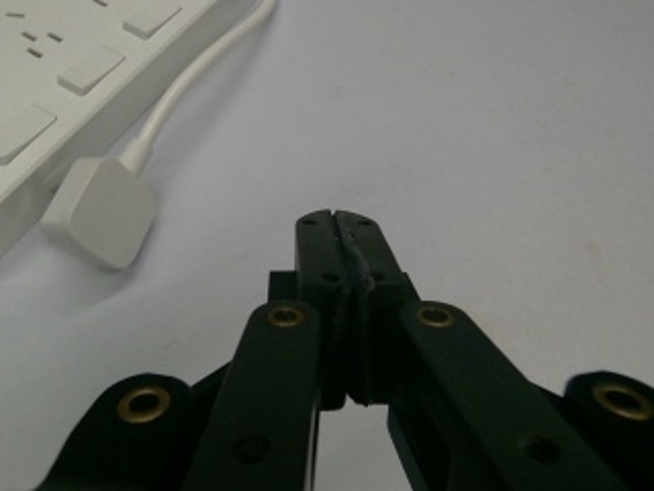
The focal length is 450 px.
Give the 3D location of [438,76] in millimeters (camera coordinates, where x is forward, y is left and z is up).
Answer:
(265, -65, 100)

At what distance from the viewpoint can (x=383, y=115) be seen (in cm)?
24.3

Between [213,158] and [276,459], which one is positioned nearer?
[276,459]

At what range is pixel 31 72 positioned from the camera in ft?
0.61

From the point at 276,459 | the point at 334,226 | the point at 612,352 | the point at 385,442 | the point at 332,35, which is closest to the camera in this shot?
the point at 276,459

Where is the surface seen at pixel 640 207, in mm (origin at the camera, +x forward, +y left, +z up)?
(250, -171, 21)

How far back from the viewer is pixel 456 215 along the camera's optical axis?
0.736 feet

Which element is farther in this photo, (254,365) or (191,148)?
(191,148)

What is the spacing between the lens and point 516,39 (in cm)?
29.4

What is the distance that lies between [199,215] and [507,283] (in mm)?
147

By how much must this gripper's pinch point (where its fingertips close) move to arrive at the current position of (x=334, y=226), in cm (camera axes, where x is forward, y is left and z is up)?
(0.2, 0.2, 0.7)

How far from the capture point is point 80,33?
0.659 ft

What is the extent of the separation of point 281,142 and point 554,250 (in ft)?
0.48

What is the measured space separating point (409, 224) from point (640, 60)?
22.8 centimetres

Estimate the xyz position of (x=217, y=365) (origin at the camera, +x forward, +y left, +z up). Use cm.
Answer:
(17.2, 4.3, -4.7)

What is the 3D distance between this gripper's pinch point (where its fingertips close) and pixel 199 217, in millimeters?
106

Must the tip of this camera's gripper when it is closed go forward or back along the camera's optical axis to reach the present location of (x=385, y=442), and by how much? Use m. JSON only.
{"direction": "forward", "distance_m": 0.060}

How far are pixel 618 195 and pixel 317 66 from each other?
7.11 inches

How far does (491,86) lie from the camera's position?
0.27 m

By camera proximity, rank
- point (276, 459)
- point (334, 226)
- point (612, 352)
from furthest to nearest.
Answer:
1. point (612, 352)
2. point (334, 226)
3. point (276, 459)

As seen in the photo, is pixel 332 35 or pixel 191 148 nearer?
pixel 191 148

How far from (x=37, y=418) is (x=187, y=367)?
5.4 centimetres

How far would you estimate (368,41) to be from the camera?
26.8 cm

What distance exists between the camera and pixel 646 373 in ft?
0.68

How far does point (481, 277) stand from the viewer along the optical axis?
0.21 meters

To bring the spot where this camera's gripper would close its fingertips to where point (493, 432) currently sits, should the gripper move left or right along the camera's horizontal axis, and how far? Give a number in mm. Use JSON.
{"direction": "right", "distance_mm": 16}

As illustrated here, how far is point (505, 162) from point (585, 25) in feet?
0.50
